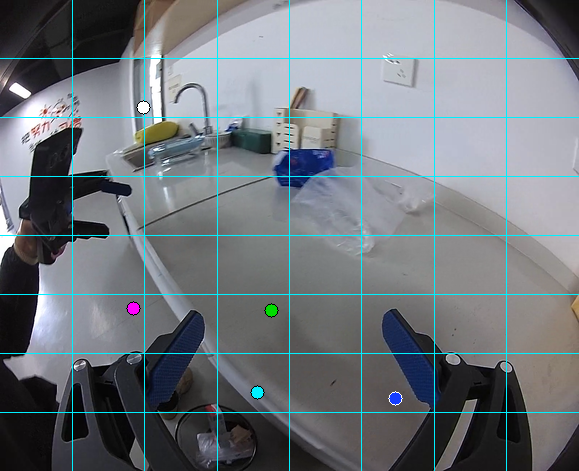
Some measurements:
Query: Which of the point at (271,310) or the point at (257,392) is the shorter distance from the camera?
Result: The point at (257,392)
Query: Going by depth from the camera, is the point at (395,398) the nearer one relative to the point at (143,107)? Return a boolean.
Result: True
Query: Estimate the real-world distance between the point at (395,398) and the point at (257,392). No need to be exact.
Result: Approx. 11 cm
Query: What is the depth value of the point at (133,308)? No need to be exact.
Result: Approx. 113 cm
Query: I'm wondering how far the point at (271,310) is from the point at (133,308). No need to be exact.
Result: Approx. 138 cm
